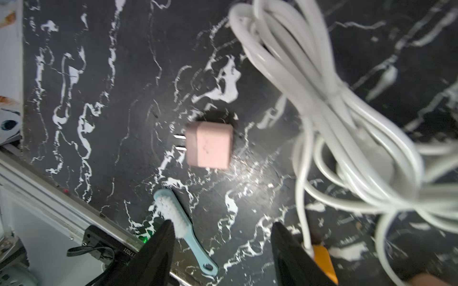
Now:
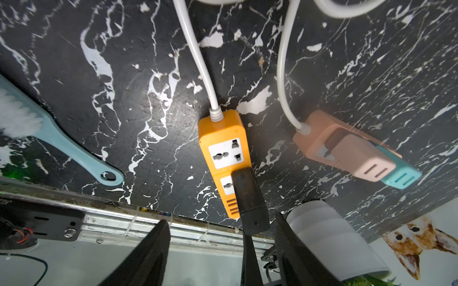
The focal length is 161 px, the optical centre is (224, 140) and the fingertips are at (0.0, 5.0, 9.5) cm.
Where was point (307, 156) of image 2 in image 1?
out of view
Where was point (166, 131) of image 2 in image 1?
[261, 250]
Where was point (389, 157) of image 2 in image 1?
out of view
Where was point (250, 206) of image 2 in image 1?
out of view
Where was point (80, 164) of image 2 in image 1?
[194, 253]
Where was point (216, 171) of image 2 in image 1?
out of view
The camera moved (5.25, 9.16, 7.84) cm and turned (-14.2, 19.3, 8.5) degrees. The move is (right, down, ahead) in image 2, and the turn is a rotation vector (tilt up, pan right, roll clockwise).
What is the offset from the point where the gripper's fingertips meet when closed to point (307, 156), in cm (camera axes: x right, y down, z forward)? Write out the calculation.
In image 1: out of view, so can't triangulate
Estimated depth ≈ 19.6 cm
Right of the camera ≈ 10.2 cm
Down from the camera ≈ 1.8 cm
Offset = (right, down, depth) − fingertips = (10.2, 1.8, 19.6) − (0.0, 5.0, 9.5) = (10.2, -3.2, 10.1) cm
Would closing now pinch that exact spot? no
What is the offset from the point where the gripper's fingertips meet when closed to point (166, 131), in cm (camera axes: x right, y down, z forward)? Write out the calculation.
In image 1: (261, 250)
Lens distortion: small, but non-square pixels can throw off triangulation
Estimated depth ≈ 18.4 cm
Right of the camera = (x − centre x) × depth ÷ focal length = (166 − 224) × 18.4 ÷ 161 = -6.6 cm
Down from the camera = (y − centre y) × depth ÷ focal length = (131 − 140) × 18.4 ÷ 161 = -1.0 cm
Offset = (right, down, depth) − fingertips = (-6.6, -1.0, 18.4) − (0.0, 5.0, 9.5) = (-6.6, -6.0, 8.9) cm
Would closing now pinch that exact spot? no
